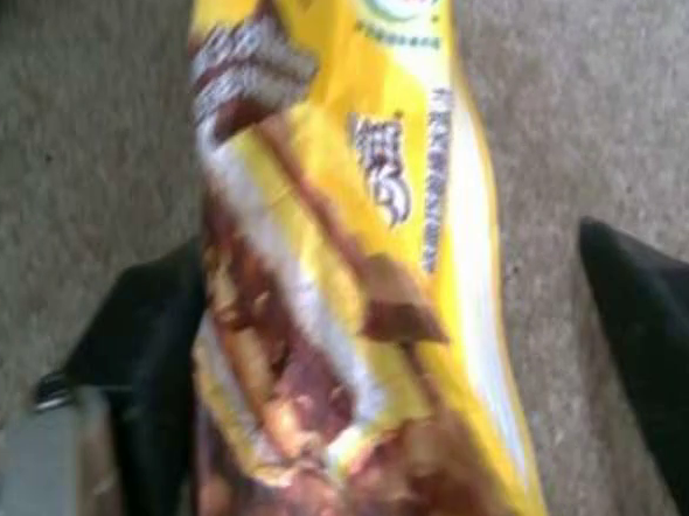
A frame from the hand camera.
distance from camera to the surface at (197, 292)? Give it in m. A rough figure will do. roughly 0.10 m
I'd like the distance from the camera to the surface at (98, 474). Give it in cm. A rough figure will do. roughly 7 cm
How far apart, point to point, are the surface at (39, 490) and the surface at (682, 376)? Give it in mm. roughly 90 mm
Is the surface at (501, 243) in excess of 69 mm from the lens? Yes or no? yes
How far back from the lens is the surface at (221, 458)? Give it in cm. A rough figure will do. roughly 10 cm
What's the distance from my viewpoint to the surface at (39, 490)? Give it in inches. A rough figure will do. roughly 3 in
